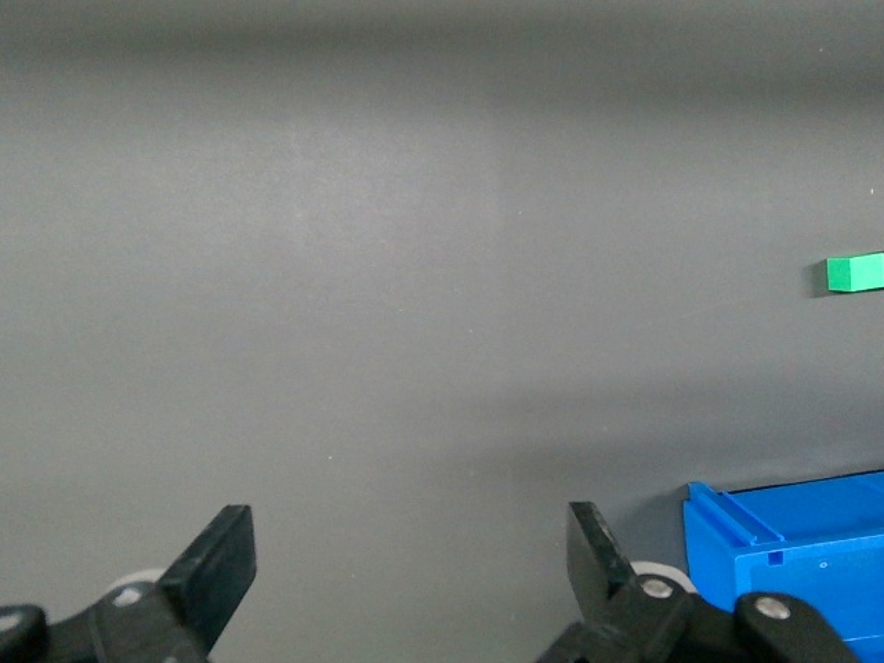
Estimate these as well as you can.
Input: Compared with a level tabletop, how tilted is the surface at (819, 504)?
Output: ~85 degrees
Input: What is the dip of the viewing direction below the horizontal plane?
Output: ~84 degrees
